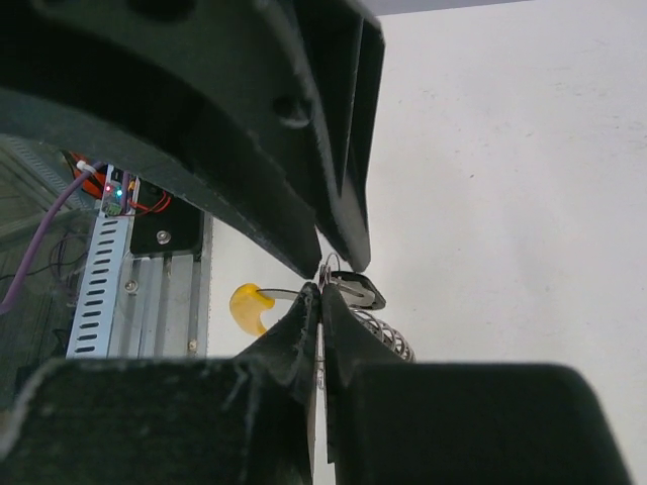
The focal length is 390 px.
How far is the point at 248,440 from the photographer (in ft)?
0.10

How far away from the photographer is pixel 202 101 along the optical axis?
0.07m

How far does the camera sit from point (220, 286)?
0.37 meters

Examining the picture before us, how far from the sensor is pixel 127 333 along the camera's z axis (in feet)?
1.15

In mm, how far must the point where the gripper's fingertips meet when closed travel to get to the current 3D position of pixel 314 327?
47

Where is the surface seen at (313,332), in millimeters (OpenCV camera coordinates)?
(-3, 22, 99)

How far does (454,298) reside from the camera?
0.35m

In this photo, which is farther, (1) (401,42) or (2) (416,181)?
(1) (401,42)

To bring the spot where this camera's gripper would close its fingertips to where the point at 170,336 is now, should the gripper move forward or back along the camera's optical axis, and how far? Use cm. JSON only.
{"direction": "forward", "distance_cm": 19.9}

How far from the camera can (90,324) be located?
1.179 feet

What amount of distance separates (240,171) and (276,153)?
0.036 ft

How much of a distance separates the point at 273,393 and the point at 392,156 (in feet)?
1.36

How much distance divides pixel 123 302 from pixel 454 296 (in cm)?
30.4

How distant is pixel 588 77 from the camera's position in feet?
1.54

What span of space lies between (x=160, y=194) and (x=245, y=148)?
363 mm

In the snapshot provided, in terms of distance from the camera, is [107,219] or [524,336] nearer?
[524,336]

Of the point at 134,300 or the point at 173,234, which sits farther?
the point at 173,234

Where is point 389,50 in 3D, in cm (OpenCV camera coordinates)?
(8.5, -25.6, 51.2)

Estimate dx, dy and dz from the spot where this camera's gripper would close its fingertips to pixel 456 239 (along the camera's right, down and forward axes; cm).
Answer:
(12.7, -2.3, 22.7)

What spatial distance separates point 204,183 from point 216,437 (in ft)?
0.24

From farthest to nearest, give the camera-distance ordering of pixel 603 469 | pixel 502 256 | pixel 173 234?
pixel 173 234, pixel 502 256, pixel 603 469

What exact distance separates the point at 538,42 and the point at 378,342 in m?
0.57

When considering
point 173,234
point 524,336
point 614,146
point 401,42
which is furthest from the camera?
point 401,42

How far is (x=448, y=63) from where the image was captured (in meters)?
0.49

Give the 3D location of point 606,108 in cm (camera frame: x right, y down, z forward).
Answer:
(32.1, -15.6, 44.5)

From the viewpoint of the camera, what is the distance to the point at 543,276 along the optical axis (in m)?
0.35

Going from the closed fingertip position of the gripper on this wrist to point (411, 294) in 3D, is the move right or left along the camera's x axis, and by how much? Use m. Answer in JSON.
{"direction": "right", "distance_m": 0.079}
